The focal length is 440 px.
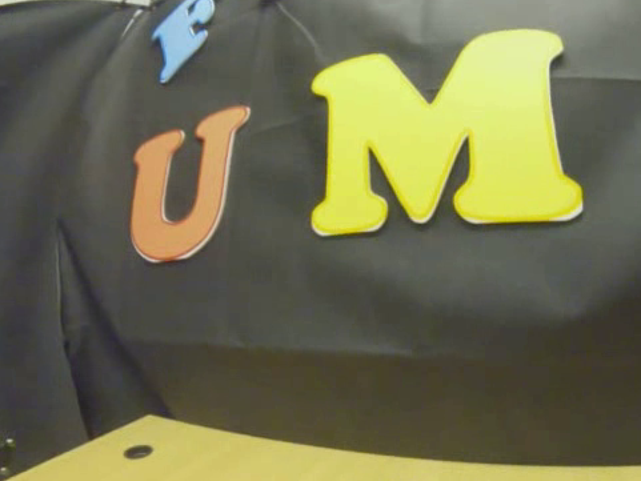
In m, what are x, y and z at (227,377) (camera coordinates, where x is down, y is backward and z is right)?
(0.233, -0.640, -0.157)

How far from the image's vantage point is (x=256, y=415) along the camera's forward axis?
61.9 centimetres

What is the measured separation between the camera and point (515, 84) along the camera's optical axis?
0.494 metres

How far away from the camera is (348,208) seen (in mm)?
587

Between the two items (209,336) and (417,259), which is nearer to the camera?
(417,259)

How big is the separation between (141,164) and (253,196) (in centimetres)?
35.8

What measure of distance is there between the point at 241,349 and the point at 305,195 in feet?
0.890

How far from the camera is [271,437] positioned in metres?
0.612

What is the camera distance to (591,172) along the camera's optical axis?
421mm

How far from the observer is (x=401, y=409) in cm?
49.7

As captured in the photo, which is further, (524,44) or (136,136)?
(136,136)

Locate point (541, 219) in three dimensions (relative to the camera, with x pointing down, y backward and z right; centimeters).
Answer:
(-3.8, -44.4, 24.7)

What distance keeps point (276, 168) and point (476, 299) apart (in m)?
0.379

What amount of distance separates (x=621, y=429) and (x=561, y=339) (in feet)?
0.506

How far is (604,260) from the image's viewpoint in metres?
0.393

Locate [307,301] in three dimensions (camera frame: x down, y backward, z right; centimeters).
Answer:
(9.3, -58.2, -1.9)

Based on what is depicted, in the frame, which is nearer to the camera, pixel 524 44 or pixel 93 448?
pixel 524 44

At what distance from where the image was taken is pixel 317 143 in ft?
2.097

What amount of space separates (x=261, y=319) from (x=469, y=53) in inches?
20.56

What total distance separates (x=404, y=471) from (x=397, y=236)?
1.132ft

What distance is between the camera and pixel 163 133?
840 mm

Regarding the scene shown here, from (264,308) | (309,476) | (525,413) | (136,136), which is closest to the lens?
(525,413)

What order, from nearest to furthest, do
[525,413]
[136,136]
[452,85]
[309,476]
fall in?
[525,413]
[309,476]
[452,85]
[136,136]
